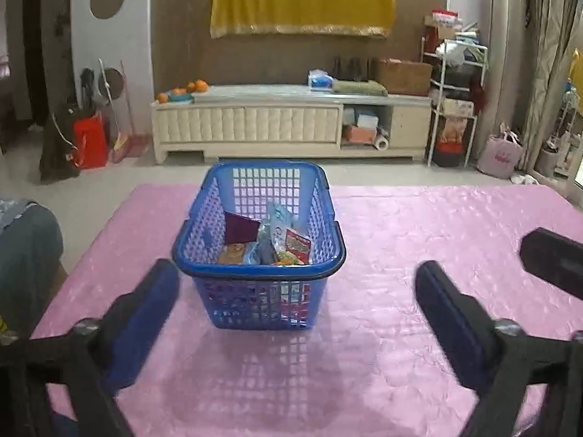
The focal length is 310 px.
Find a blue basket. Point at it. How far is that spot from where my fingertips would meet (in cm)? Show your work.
Where the fingertips would meet: pixel (293, 255), depth ≈ 13.1 cm
Blue basket: pixel (257, 297), depth ≈ 30.0 cm
Ahead = object depth - fingertip depth = 30.0 - 13.1 = 16.9 cm
Right of the fingertips ≈ -3.7 cm
Down from the fingertips ≈ 9.1 cm
Total distance = √(ahead² + right² + down²) = √(16.9² + (-3.7)² + 9.1²) = 19.5 cm
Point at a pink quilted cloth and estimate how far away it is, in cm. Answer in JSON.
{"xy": [356, 403], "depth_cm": 25.2}
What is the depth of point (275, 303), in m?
0.31
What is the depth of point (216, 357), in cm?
29.9
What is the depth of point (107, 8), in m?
1.59
